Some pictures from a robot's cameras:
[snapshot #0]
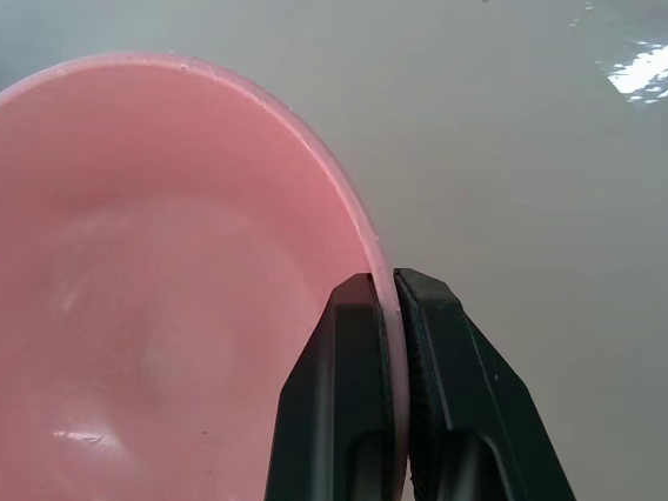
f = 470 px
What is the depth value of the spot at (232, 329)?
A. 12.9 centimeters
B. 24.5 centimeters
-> A.
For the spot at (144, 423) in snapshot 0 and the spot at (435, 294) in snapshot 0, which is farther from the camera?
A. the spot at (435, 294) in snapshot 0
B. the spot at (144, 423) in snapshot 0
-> B.
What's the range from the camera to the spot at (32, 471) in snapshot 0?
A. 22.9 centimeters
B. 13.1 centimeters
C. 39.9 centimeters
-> B.
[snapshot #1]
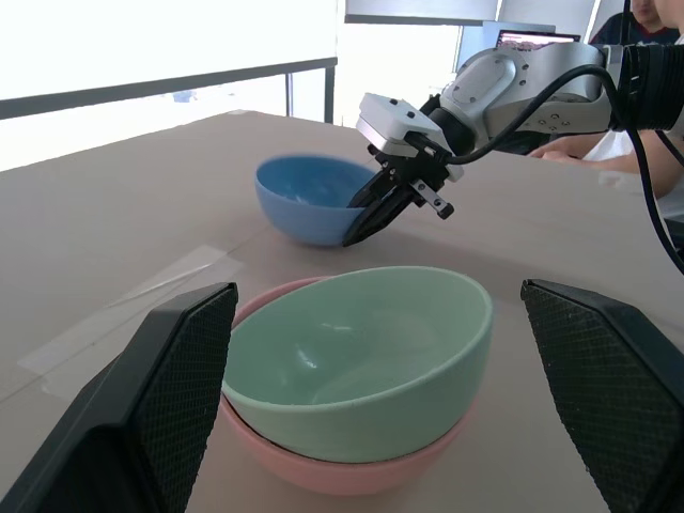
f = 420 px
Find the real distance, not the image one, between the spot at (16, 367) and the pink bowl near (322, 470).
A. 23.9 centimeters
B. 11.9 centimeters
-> A.
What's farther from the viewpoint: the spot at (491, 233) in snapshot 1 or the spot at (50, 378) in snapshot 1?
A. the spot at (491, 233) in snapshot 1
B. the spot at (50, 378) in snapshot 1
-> A.
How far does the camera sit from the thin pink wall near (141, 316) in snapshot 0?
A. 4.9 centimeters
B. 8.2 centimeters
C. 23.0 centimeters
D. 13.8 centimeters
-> D.
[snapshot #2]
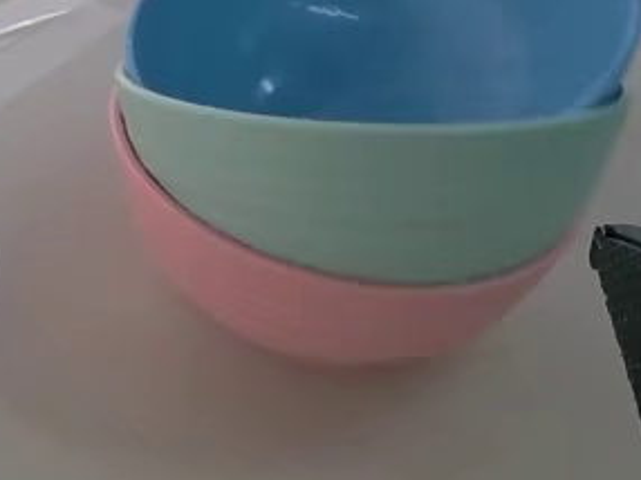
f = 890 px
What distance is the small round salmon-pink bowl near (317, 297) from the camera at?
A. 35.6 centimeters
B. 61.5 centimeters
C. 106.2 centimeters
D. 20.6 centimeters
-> D.
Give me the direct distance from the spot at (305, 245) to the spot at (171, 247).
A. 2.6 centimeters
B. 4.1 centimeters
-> B.
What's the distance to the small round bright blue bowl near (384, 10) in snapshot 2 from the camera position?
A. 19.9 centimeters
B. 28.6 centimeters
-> B.
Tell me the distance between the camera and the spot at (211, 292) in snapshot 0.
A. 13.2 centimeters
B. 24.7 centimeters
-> A.
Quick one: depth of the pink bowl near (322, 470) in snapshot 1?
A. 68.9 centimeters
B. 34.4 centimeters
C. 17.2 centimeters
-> C.
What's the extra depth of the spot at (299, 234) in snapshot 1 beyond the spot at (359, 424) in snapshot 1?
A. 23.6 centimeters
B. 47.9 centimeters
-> A.
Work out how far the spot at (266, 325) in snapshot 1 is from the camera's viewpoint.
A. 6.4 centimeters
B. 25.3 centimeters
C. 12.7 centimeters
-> B.
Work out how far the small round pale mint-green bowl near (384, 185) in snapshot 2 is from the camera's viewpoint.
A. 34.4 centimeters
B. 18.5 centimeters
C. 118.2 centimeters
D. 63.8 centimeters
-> B.
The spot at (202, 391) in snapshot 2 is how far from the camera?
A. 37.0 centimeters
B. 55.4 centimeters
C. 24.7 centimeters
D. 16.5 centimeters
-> C.
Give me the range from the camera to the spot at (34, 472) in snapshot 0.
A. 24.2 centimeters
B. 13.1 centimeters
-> B.
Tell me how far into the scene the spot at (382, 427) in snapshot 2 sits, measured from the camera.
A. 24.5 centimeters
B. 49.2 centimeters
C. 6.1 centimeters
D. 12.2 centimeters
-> A.
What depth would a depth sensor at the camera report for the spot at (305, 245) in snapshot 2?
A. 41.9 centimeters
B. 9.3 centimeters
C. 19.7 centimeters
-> C.
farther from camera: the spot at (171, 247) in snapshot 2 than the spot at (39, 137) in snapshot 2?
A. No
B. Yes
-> A.
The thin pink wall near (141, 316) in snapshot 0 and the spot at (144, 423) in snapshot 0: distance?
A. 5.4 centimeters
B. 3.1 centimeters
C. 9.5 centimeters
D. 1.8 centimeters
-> B.
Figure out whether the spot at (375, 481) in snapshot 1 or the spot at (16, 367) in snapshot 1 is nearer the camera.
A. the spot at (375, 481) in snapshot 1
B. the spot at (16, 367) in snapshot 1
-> A.
